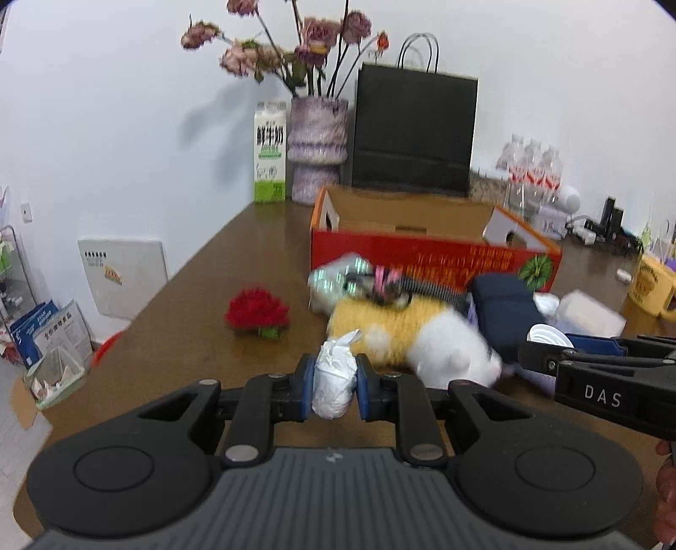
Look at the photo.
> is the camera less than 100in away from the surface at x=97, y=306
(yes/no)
Yes
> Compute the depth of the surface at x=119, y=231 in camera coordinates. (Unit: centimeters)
89cm
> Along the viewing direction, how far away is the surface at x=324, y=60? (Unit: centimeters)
50cm
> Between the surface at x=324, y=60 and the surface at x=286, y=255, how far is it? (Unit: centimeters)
39cm
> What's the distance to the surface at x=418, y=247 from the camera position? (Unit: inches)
14in
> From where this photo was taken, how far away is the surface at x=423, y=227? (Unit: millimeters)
572mm
